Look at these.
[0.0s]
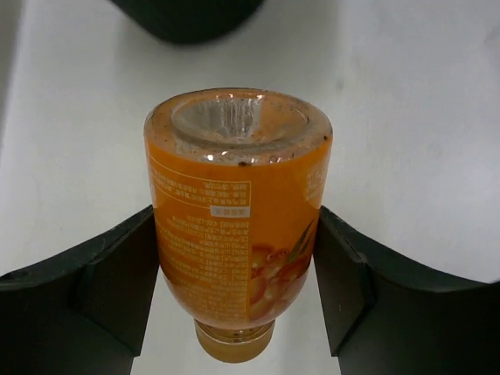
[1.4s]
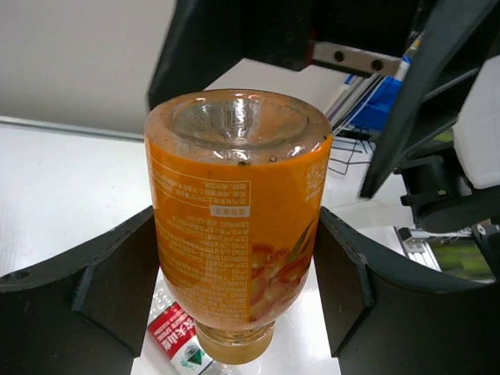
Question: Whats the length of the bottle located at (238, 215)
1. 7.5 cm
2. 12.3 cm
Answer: 2

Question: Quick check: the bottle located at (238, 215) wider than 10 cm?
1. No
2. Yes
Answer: 1

